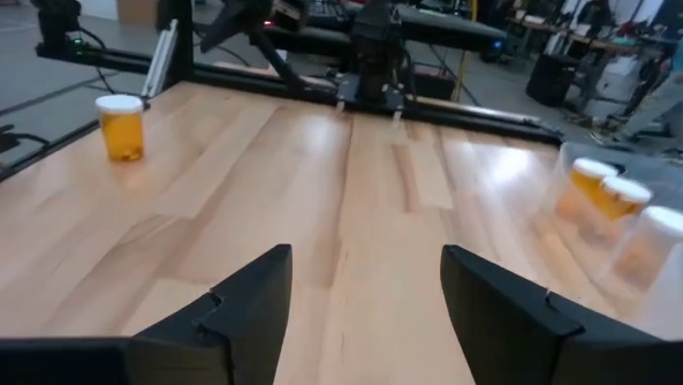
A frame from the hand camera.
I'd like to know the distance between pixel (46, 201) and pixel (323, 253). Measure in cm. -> Estimated: 26.4 centimeters.
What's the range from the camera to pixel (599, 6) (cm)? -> Around 401.3 centimeters.
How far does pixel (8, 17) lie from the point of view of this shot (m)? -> That's 3.658 meters.
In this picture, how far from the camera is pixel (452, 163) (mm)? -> Somewhere near 571 millimeters.
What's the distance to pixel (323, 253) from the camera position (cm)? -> I'd say 34.4 centimeters.
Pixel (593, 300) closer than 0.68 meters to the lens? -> yes
